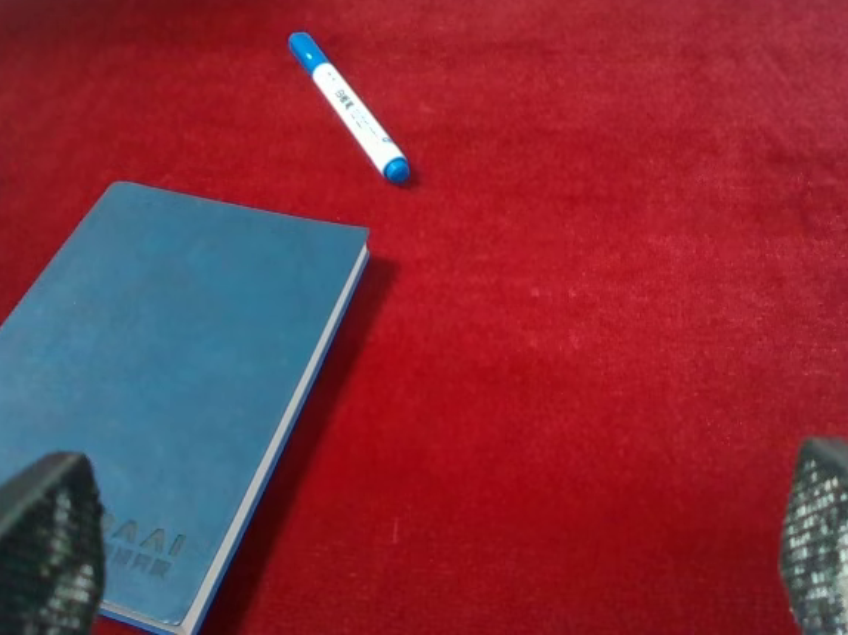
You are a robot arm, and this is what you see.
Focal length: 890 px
The side offset from the fingertips to the pen at pixel (386, 155) works out to 1.5cm to the left.
Compared with the fingertips, the notebook at pixel (163, 350) sits off to the side by 11.8cm to the left.
The fingertips would come level with the pen at pixel (386, 155) after a forward move of 39.5cm.
